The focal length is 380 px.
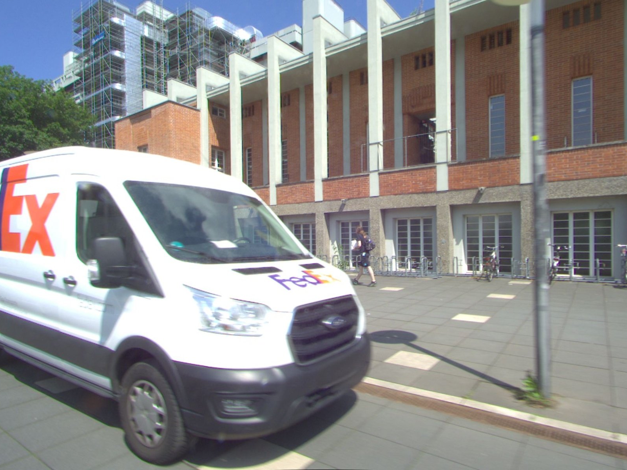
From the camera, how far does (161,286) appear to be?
266cm

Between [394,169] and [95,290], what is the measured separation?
17178 millimetres

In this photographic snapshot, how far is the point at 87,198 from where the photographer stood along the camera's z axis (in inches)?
139

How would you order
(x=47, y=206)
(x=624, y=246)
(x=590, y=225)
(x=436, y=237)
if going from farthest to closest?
(x=436, y=237) > (x=590, y=225) > (x=624, y=246) > (x=47, y=206)

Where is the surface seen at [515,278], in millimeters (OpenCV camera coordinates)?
(6611, 1372, 12378)

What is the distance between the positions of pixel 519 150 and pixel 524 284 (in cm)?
656

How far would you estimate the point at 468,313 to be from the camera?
7.65 meters

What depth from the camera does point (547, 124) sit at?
11.7 feet

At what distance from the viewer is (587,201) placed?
40.8 feet

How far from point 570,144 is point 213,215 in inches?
586

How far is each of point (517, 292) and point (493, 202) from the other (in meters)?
4.66

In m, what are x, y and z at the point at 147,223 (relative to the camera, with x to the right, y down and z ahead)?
(-1.24, -0.08, 2.91)

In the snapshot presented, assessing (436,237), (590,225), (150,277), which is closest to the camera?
(150,277)

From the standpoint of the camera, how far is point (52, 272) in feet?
11.6

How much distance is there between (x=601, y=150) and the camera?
38.8 ft

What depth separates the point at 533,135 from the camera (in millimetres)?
3479

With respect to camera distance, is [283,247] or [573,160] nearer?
[283,247]

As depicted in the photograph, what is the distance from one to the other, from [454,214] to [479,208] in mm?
924

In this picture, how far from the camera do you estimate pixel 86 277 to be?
321cm

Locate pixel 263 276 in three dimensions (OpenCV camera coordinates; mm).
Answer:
(-368, 298, 2884)

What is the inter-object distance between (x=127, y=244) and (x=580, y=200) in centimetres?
1409

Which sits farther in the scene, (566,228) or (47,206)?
(566,228)

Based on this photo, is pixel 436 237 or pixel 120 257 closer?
pixel 120 257
